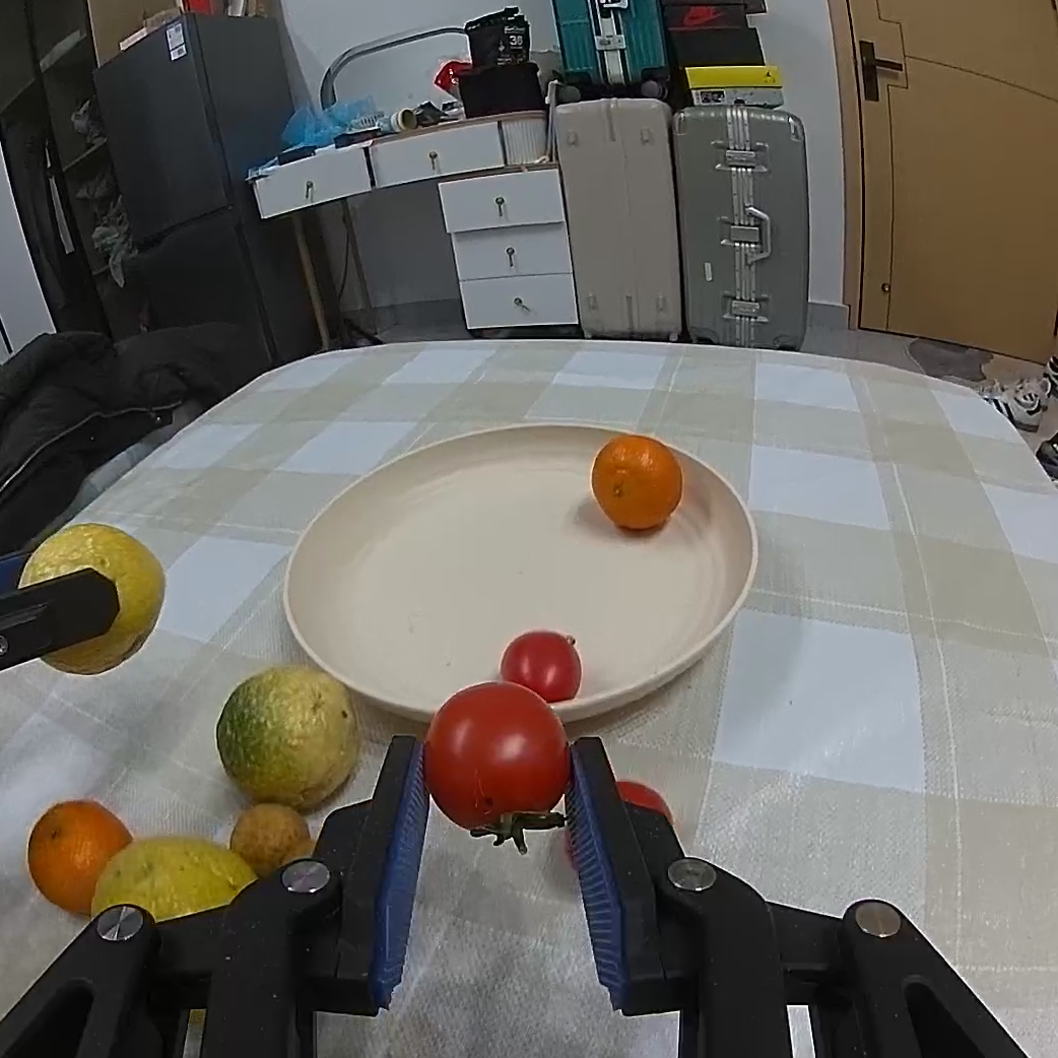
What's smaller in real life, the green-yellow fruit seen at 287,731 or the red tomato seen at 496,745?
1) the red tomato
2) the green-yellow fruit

1

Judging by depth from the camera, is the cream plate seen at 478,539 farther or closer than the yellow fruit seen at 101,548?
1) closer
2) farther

2

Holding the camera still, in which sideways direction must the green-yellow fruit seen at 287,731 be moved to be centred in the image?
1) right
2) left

1

